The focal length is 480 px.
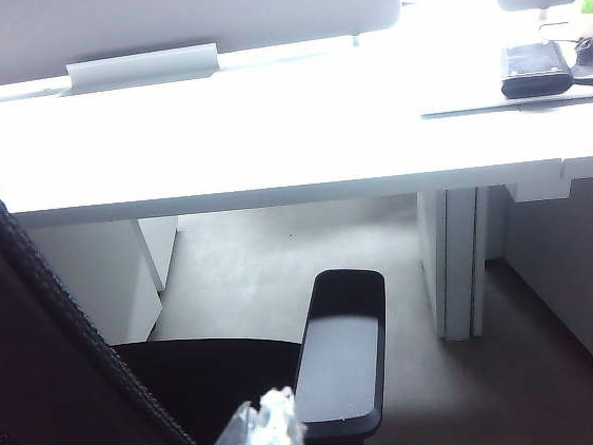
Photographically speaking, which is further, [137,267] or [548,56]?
[137,267]

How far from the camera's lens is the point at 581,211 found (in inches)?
42.80

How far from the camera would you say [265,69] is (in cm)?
106.1

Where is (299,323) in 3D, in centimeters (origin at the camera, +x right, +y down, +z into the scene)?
(1.0, 30.6, 145.5)

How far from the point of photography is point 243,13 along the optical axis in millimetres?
1094

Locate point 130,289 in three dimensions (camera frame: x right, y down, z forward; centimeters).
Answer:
(-47.7, 19.2, 138.3)

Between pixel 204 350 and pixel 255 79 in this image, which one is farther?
pixel 255 79

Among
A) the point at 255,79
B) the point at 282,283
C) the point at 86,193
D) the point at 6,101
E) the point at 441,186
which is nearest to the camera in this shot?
the point at 441,186

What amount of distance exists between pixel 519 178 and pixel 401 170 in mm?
120

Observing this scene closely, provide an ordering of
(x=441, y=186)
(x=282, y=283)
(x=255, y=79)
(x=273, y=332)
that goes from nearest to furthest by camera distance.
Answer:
(x=441, y=186), (x=255, y=79), (x=273, y=332), (x=282, y=283)

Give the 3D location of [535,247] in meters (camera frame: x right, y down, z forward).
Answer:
(0.658, 0.068, 1.316)

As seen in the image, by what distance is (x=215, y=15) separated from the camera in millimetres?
1103

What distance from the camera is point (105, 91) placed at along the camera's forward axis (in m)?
1.089

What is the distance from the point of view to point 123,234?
1388 millimetres

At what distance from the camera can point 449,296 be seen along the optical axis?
1.244m

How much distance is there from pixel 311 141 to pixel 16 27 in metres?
0.960

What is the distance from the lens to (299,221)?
195.3 centimetres

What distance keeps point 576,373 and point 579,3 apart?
0.817 m

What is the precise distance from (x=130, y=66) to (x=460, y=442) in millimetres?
1130

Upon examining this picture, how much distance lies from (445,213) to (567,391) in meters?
0.493

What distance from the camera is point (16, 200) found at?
609 millimetres
